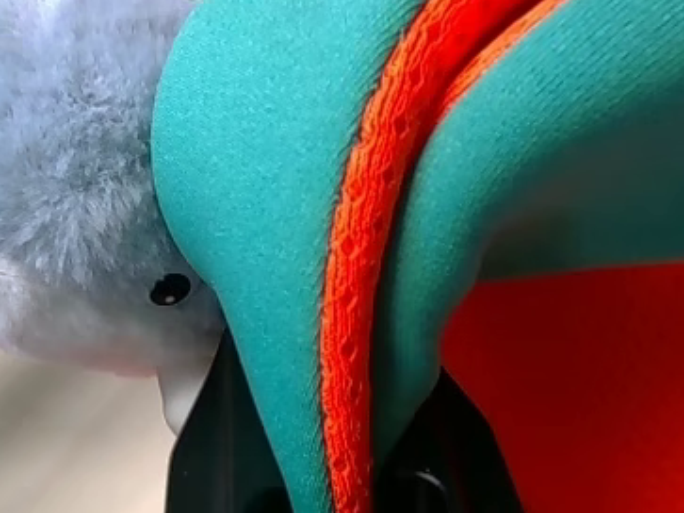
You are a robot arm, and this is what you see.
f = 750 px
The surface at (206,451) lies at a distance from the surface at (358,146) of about 42 mm.
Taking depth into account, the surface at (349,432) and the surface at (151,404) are 329 mm apart.
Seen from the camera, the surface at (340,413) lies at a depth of 79 mm.
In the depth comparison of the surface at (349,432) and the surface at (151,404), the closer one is the surface at (349,432).
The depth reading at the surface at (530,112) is 71 mm.
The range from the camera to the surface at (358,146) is 72 mm.
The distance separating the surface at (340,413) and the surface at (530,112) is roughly 36 mm.
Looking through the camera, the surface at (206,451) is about 89 mm away.
